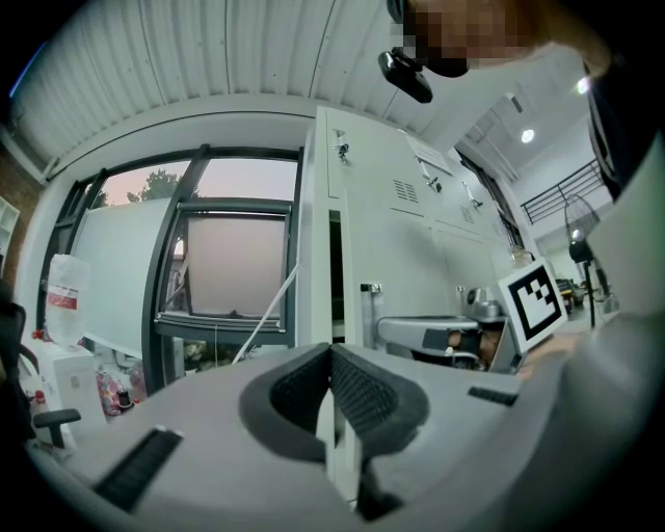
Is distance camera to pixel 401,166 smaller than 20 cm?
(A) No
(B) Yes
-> (A)
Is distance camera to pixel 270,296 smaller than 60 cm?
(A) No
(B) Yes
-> (A)
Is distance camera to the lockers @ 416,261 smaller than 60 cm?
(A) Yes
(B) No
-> (A)
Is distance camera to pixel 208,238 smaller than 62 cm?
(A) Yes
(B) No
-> (B)
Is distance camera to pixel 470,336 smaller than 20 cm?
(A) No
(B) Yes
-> (B)
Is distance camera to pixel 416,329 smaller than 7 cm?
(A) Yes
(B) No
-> (B)
